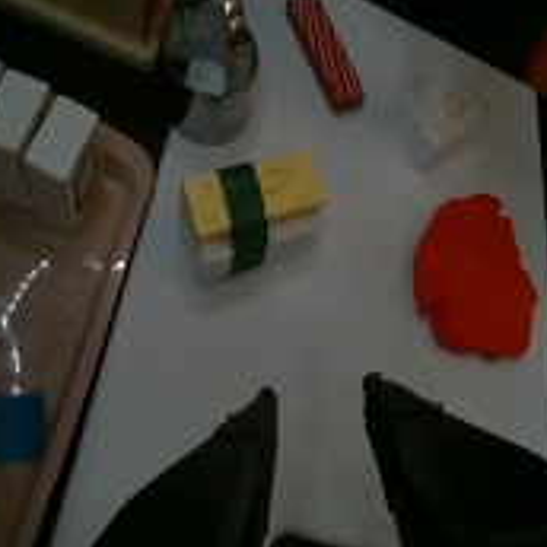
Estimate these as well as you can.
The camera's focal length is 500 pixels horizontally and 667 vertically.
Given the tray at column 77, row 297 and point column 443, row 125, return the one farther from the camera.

Point column 443, row 125 is deeper.

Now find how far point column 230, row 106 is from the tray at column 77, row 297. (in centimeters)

approx 11.2 cm

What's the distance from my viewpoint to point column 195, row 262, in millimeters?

The depth is 259 mm.

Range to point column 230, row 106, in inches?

It's roughly 11.3 in from the lens.

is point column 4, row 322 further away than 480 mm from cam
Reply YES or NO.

NO

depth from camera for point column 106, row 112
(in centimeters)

About 30.0 cm.

